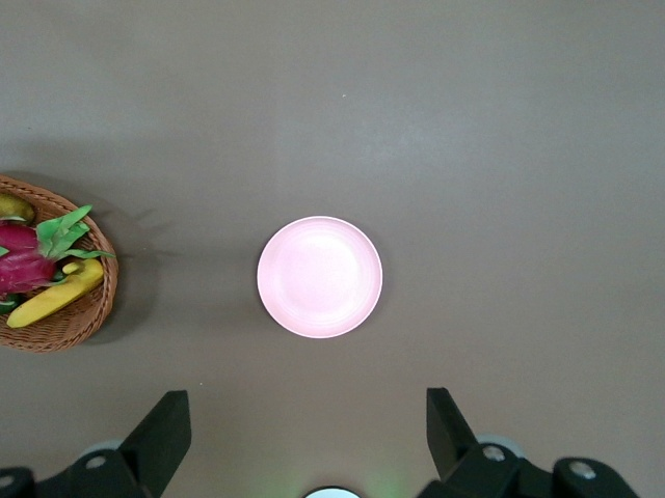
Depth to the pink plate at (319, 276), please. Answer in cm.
Roughly 65.0 cm from the viewpoint.

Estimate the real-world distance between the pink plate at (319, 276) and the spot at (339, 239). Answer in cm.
~6.8 cm

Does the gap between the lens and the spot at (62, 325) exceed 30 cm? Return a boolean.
True

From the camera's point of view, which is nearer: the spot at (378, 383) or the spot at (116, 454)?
That's the spot at (116, 454).

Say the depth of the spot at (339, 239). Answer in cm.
Close to 64.1 cm.

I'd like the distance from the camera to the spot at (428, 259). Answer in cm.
About 66.1 cm from the camera.

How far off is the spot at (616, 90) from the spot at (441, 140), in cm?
Just about 28.8 cm.

